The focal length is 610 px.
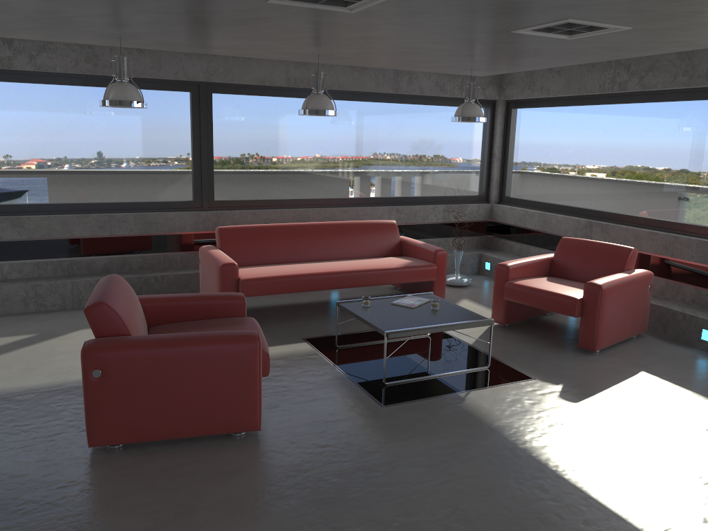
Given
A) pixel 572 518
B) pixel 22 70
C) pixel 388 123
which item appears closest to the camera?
pixel 572 518

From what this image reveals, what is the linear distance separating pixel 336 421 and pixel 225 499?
1085 millimetres

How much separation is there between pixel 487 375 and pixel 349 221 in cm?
296

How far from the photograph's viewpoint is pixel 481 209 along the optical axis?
9036 millimetres

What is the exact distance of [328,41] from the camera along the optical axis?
5038 millimetres

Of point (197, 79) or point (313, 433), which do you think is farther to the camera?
point (197, 79)

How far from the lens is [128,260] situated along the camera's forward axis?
704cm

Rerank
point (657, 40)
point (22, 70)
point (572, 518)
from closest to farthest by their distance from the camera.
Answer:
1. point (572, 518)
2. point (657, 40)
3. point (22, 70)

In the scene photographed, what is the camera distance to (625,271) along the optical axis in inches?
238

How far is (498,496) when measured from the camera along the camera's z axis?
10.9 feet

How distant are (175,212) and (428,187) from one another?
3.56 m

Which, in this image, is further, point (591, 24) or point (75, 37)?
point (75, 37)

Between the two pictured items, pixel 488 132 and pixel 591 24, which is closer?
pixel 591 24

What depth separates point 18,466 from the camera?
348cm

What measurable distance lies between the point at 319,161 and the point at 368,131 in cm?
81

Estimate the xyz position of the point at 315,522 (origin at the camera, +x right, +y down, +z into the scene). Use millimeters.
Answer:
(-191, 1276, 3047)

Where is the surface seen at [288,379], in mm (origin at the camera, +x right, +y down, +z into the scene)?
(-513, 899, 4816)

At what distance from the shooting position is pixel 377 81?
793cm

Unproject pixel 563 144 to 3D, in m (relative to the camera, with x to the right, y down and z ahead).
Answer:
(2.73, -1.58, 7.99)

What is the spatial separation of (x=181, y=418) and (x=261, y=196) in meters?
4.39

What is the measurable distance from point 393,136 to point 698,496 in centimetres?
599

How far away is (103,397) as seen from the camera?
11.7ft

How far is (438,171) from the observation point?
876 centimetres
